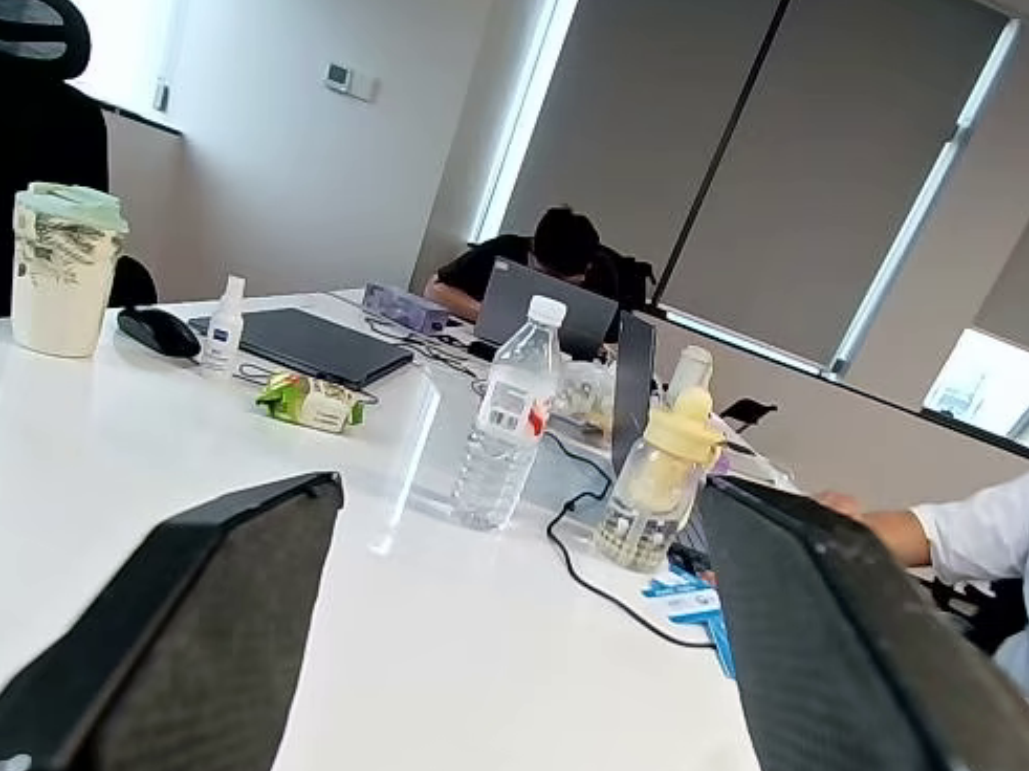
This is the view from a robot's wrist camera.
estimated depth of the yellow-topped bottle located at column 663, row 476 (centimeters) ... 66.7
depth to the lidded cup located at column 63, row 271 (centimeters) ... 61.3
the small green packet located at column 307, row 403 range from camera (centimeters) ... 71.4
